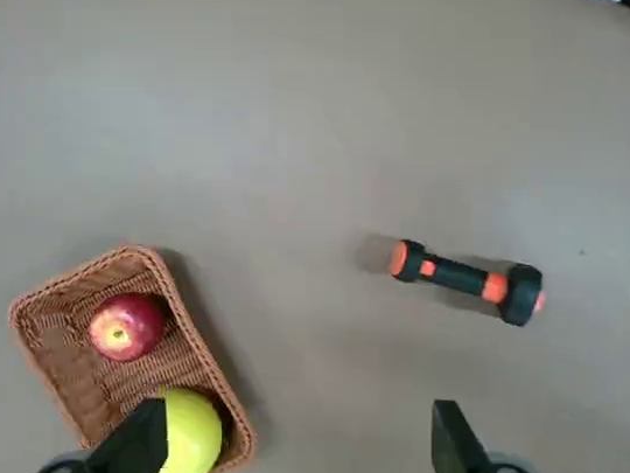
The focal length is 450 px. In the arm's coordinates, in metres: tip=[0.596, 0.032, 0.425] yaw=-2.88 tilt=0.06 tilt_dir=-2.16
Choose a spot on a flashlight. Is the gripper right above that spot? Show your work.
Flashlight: at (464, 279)
Going straight down, the gripper lands at: (311, 270)
Offset right in the image ≈ 0.175 m
Offset up in the image ≈ -0.003 m
Image right, in the arm's axes = (cos(yaw), sin(yaw)) = (cos(-2.88), sin(-2.88)) = (-0.966, -0.259)
Image up, in the arm's axes = (-sin(yaw), cos(yaw)) = (0.259, -0.966)
Move = offset right × image right + offset up × image up = 0.175 × (-0.966, -0.259) + (-0.003) × (0.259, -0.966) = (-0.170, -0.042) m
New position = tip + move = (0.596, 0.032) + (-0.170, -0.042) = (0.426, -0.010) m
Distance to move = √((-0.170)² + (-0.042)²) = 0.175 m
Lined up (within 0.02 m)? 0.175 ≥ 0.02, so no
